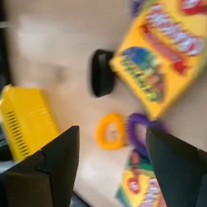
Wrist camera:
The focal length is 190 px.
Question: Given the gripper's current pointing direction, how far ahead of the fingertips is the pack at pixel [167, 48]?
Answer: 1.9 in forward.

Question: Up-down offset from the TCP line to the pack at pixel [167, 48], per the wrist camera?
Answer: Target offset 1.7 in up.

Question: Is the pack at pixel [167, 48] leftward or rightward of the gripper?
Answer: Right, no doubt.

